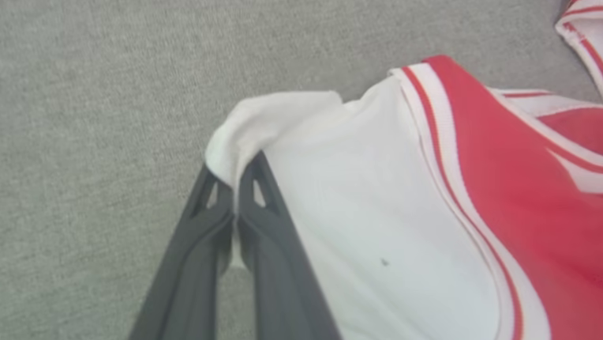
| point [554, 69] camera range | 8.7 inches |
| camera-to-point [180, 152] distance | 6.7 inches |
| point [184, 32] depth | 7.3 inches |
